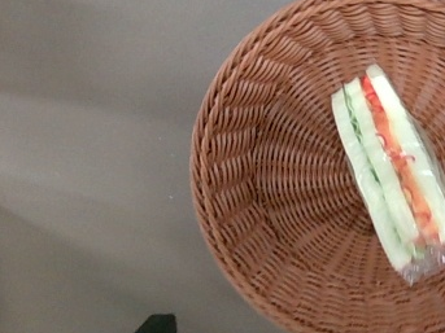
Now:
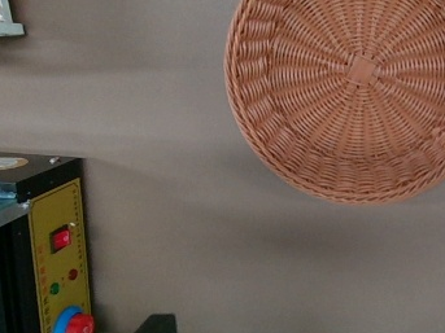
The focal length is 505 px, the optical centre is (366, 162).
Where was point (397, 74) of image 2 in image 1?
hidden
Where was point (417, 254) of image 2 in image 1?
out of view
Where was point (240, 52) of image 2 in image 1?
[219, 121]
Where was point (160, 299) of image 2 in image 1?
out of view
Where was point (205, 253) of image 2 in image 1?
out of view
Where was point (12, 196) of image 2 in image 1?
out of view
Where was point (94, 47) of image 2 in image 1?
[21, 60]
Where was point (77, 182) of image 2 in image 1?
out of view
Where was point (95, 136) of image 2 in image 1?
[3, 177]
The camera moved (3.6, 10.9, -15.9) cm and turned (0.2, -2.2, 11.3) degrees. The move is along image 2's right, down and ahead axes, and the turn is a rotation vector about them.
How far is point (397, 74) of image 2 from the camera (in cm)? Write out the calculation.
In image 1: hidden, so can't triangulate
Depth ≈ 57.6 cm
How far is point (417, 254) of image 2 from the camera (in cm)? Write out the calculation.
In image 1: out of view, so can't triangulate
Depth ≈ 64.3 cm
